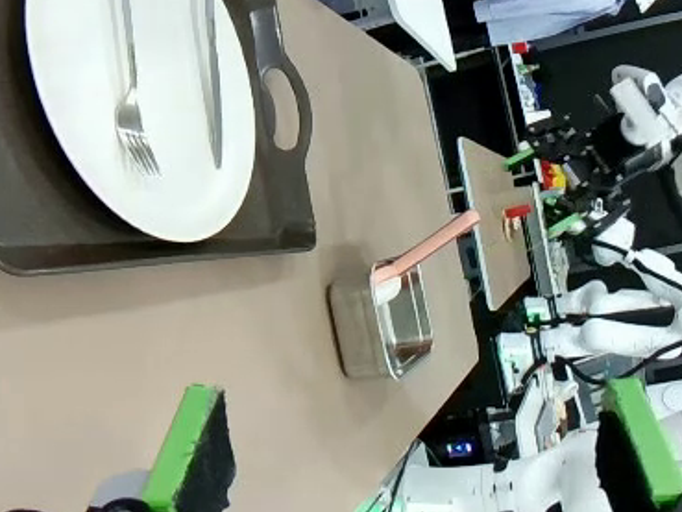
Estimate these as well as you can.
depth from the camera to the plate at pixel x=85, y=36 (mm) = 391
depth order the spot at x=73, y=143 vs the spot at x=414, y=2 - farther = spot at x=414, y=2
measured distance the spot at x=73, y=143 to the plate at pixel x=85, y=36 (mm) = 80
